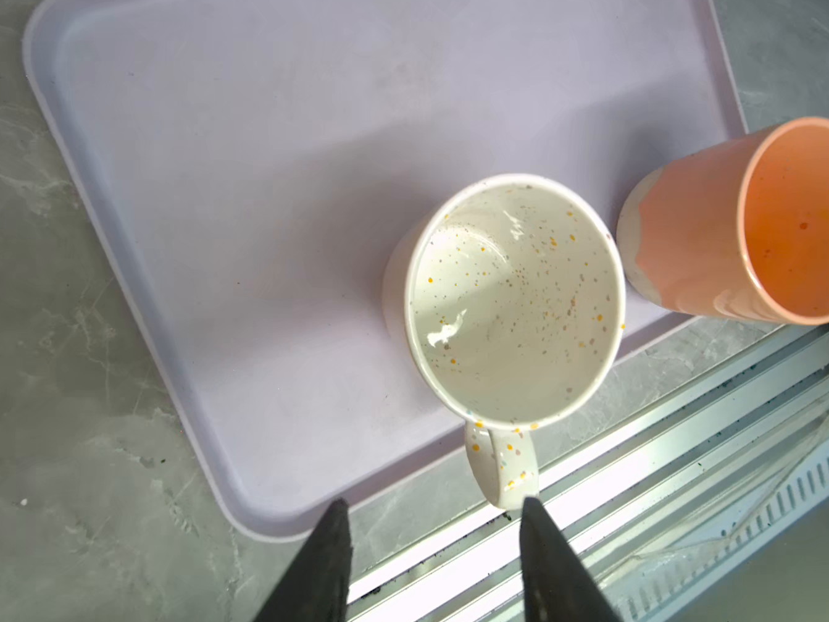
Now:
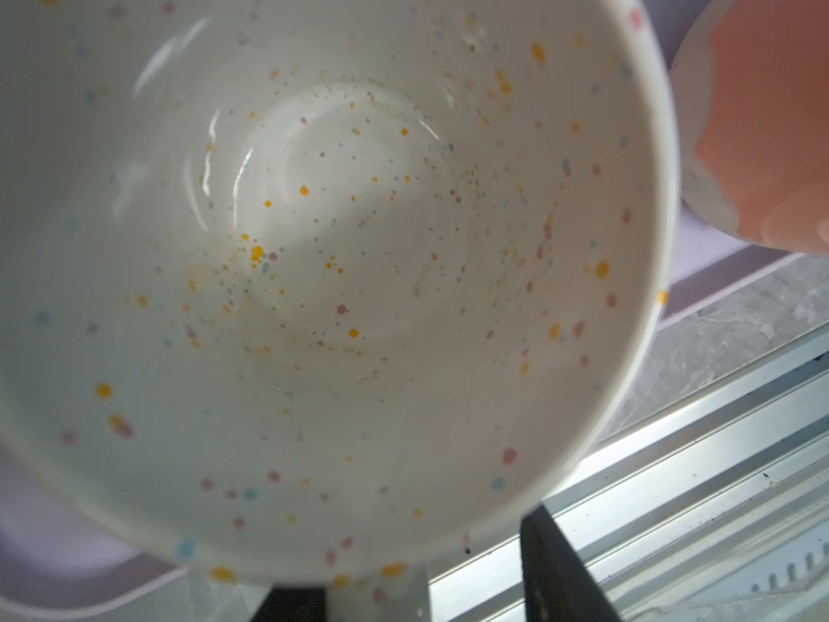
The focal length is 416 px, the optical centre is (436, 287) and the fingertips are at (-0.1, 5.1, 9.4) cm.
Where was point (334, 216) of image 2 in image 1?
[445, 294]
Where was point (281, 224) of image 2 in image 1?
[418, 298]
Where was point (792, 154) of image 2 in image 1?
[679, 268]
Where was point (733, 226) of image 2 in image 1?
[659, 301]
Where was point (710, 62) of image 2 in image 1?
[638, 219]
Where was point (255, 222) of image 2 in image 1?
[412, 295]
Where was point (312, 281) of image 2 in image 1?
[432, 330]
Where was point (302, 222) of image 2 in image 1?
[428, 297]
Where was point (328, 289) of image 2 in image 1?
[440, 334]
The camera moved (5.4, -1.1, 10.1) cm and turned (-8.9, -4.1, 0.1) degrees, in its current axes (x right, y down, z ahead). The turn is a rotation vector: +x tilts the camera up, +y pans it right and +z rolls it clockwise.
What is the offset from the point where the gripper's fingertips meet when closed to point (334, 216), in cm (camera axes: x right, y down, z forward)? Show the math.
In image 1: (445, 294)
Lens distortion: small
With the camera's turn undone = (445, 294) rotated by (8.9, 4.1, -0.1) degrees = (475, 229)
Shift in x = 475 - 334 = 141 px
Pixels from centre = 475 - 436 = 39 px
Depth = (focal length * move right - pixels from centre * move ahead) / shift = (416 * 5.4 - 39 * 10.1) / 141 = (2246.4 - 393.9) / 141 = 1852.5 / 141 = 13.1 cm
Right of the camera ~ -3.2 cm
Down from the camera ~ -2.1 cm
From the fingertips = (right, down, depth) - fingertips = (-3.2, -2.1, 13.1) - (-0.1, 5.1, 9.4) = (-3.1, -7.2, 3.7) cm
Would closing now pinch that exact spot? no
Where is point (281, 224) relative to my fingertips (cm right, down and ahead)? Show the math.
In image 1: (418, 298)
Lens distortion: small
With the camera's turn undone = (418, 298) rotated by (8.9, 4.1, -0.1) degrees = (448, 233)
Shift in x = 448 - 281 = 167 px
Pixels from centre = 448 - 436 = 12 px
Depth = (focal length * move right - pixels from centre * move ahead) / shift = (416 * 5.4 - 12 * 10.1) / 167 = (2246.4 - 121.2) / 167 = 2125.2 / 167 = 12.7 cm
Right of the camera = (x - centre x) * depth / focal length = (281 - 436) * 12.7 / 416 = -4.7 cm
Down from the camera = (y - centre y) * depth / focal length = (224 - 287) * 12.7 / 416 = -1.9 cm
From the fingertips = (right, down, depth) - fingertips = (-4.7, -1.9, 12.7) - (-0.1, 5.1, 9.4) = (-4.6, -7.0, 3.3) cm
Would closing now pinch that exact spot? no
